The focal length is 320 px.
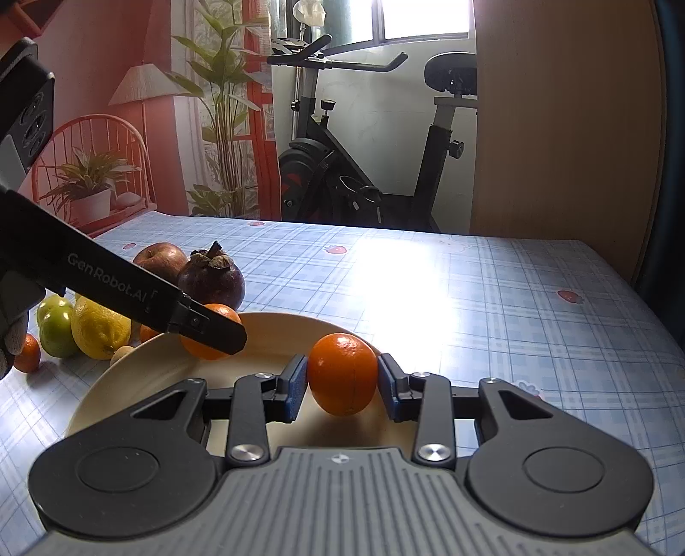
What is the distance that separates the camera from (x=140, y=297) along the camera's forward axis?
0.106 metres

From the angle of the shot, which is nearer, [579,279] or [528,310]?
[528,310]

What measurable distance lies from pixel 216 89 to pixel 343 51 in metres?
0.732

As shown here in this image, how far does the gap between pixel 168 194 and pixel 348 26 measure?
124.4 cm

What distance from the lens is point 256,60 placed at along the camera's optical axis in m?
0.929

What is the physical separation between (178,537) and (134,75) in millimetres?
1102

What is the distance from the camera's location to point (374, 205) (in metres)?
0.855

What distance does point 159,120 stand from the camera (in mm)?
796

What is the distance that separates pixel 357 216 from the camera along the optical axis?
3.683ft

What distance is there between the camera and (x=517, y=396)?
2.93 inches

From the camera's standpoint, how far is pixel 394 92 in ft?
3.630

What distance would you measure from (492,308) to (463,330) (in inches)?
1.76

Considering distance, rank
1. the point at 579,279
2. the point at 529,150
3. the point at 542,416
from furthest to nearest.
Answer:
the point at 529,150
the point at 579,279
the point at 542,416

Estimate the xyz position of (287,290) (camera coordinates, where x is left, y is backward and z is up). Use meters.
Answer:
(0.047, -0.305, -0.006)

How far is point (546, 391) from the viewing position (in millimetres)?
169

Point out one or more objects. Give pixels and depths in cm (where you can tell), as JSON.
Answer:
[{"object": "floor lamp", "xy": [143, 86], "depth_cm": 70.5}, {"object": "table", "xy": [492, 299], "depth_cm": 27.1}, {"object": "window", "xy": [423, 19]}, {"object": "exercise bike", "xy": [342, 158], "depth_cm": 107.3}]

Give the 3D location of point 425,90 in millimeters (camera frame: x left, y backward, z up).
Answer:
(-332, -1011, 732)

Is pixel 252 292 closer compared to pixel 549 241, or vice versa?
pixel 252 292
